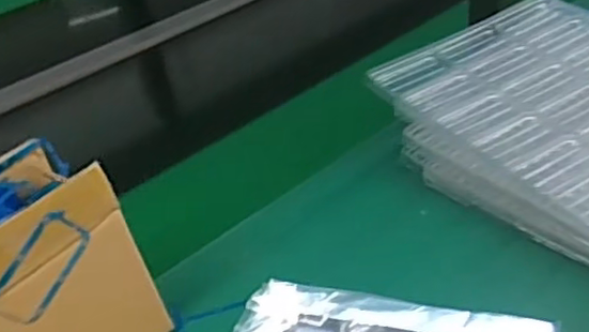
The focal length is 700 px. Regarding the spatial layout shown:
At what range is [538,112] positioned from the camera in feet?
1.81

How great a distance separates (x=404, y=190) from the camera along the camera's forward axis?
60.2cm

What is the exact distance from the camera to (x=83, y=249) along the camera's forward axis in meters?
0.45

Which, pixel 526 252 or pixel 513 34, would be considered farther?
pixel 513 34

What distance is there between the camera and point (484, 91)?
1.935 feet

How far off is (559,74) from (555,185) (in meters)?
0.15

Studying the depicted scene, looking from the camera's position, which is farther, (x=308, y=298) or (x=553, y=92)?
(x=553, y=92)

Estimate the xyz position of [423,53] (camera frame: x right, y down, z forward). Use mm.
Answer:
(122, -107, 650)

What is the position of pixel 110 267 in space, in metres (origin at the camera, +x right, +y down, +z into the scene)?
(-0.118, 0.065, 0.472)

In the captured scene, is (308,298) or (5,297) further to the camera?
(308,298)

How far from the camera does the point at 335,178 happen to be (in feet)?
2.05

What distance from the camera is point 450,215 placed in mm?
571

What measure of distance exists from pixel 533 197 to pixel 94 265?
307mm

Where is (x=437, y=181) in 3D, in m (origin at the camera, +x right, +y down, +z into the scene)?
(0.125, 0.014, 0.600)

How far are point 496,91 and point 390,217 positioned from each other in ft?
0.47

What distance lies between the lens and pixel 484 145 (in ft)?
1.72

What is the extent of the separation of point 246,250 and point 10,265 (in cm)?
20.5

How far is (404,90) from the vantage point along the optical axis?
1.979ft

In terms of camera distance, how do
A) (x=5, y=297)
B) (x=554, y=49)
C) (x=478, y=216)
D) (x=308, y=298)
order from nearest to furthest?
1. (x=5, y=297)
2. (x=308, y=298)
3. (x=478, y=216)
4. (x=554, y=49)

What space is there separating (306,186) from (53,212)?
0.25m

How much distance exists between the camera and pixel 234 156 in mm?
807

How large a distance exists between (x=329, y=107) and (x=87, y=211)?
0.36m

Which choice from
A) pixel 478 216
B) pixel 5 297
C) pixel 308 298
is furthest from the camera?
pixel 478 216
